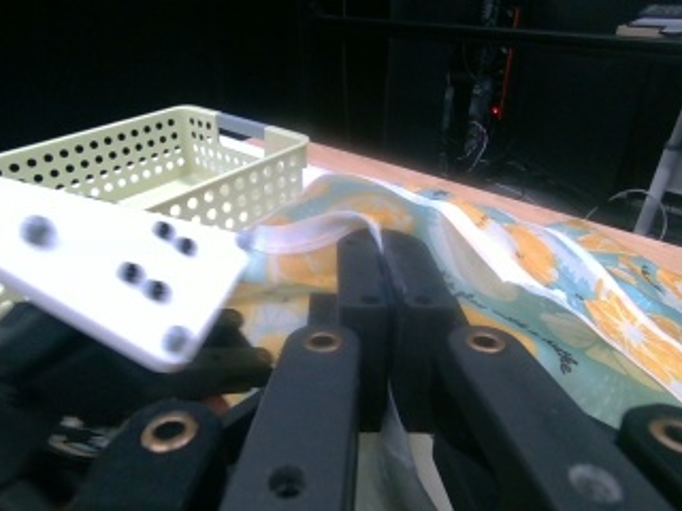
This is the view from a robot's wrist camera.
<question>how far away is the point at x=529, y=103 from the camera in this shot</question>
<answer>1.75 m from the camera.</answer>
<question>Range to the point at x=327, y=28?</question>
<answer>It's 1.33 m away.</answer>
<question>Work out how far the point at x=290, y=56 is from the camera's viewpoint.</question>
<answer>Roughly 1.39 m.</answer>
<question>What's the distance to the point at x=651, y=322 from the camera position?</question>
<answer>It's about 0.29 m away.</answer>
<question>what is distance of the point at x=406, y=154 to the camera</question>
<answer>1.66 m or so.</answer>
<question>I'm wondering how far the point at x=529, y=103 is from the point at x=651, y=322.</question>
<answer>It comes to 1.67 m.</answer>
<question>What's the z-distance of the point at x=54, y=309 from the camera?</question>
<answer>Close to 0.09 m.</answer>
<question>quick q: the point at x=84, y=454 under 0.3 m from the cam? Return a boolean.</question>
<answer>True</answer>
